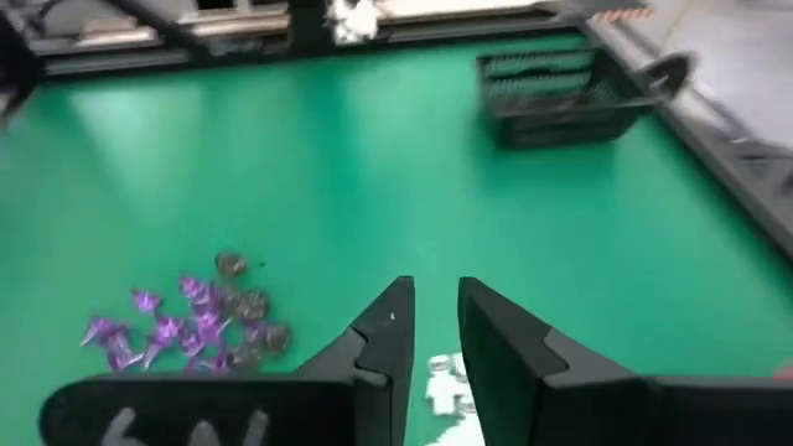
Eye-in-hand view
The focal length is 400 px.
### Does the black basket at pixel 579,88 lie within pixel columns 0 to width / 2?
no

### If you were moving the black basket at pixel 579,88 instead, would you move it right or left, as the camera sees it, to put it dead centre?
left

